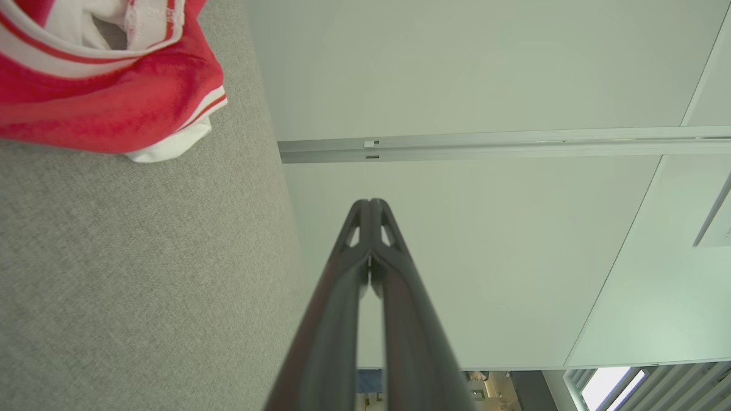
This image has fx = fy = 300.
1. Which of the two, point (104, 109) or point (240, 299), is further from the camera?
Point (240, 299)
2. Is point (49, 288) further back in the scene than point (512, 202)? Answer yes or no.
No
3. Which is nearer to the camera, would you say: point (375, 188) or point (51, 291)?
Point (51, 291)
